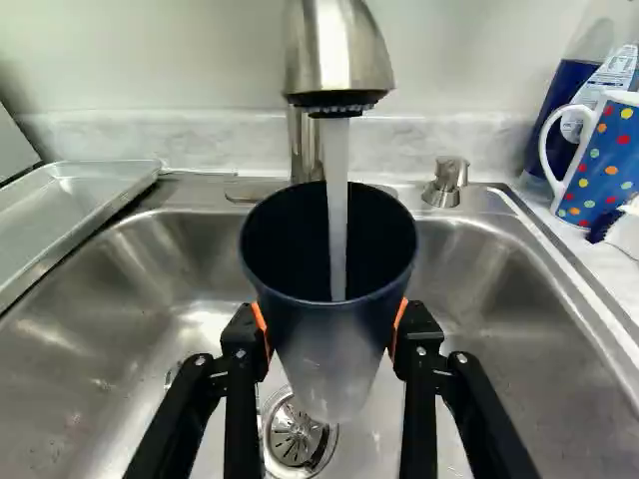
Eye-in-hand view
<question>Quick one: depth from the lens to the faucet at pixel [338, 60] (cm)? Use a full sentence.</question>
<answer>The range from the camera to the faucet at pixel [338, 60] is 9.0 cm.</answer>
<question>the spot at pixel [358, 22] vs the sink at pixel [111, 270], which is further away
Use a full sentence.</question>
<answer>Of the spot at pixel [358, 22] and the sink at pixel [111, 270], the one sitting further away is the sink at pixel [111, 270].</answer>
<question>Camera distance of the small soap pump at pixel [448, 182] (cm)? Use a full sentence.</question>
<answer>The z-distance from the camera to the small soap pump at pixel [448, 182] is 32.2 cm.</answer>
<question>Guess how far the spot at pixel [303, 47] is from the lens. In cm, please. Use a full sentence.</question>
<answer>Relative to the camera, the spot at pixel [303, 47] sits at a depth of 9.6 cm.</answer>
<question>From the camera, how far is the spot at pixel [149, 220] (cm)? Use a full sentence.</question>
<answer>The image puts the spot at pixel [149, 220] at a depth of 33.9 cm.</answer>
